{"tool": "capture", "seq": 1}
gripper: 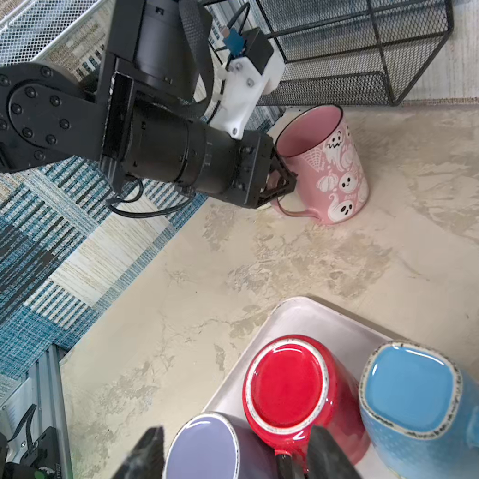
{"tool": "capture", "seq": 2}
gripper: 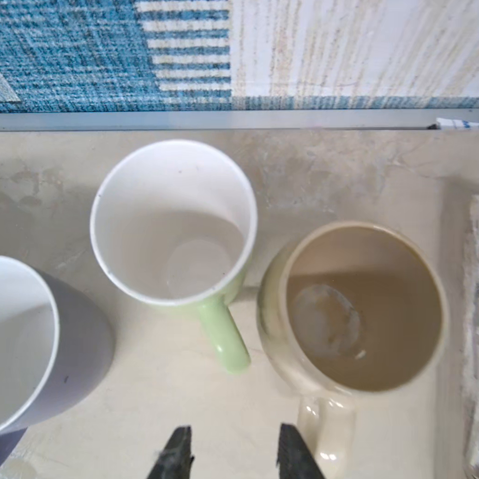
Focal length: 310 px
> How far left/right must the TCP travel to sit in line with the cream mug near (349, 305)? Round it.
That's 9 centimeters to the right.
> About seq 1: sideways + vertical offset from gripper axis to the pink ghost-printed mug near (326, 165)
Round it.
11 centimeters to the right and 3 centimeters up, then it's aligned.
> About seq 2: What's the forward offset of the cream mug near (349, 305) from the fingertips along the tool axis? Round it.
Approximately 14 centimeters.
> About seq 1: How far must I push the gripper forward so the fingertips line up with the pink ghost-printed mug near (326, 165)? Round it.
Roughly 31 centimeters ahead of the tips.
